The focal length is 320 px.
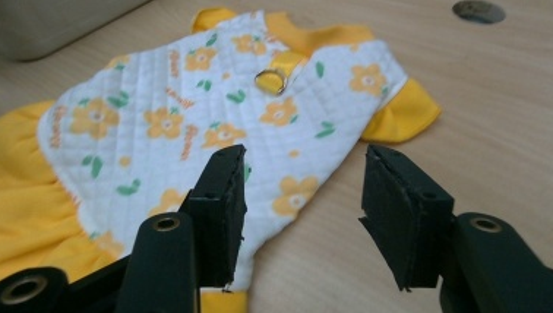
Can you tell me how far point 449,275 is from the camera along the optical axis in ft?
0.226

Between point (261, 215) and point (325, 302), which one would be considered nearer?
point (325, 302)

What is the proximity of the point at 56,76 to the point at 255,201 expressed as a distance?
0.801ft

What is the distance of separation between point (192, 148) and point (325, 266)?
0.374ft

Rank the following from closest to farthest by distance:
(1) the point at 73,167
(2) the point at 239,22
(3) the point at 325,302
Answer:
(3) the point at 325,302, (1) the point at 73,167, (2) the point at 239,22

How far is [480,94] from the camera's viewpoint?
246 millimetres

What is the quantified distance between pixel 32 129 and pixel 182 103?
0.333 feet

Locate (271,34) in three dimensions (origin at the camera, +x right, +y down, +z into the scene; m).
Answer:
(-0.005, -0.110, 0.282)

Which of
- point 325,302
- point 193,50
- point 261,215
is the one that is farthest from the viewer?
point 193,50

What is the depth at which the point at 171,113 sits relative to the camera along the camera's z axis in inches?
9.27

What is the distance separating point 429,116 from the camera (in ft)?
0.730

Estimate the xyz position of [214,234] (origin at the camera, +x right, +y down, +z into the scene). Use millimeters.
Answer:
(-14, 18, 73)

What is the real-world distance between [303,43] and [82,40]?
0.789ft

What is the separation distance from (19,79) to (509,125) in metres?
0.418

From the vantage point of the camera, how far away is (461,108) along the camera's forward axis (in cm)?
23.8

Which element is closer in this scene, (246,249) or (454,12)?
(246,249)

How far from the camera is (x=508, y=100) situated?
240 millimetres

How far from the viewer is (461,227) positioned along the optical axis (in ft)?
0.215

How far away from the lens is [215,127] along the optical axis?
0.224m

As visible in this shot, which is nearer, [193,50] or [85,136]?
[85,136]

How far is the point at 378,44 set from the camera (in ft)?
0.790

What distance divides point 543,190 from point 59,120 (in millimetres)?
310

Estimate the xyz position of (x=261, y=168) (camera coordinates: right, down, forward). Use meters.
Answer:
(-0.010, 0.008, 0.200)
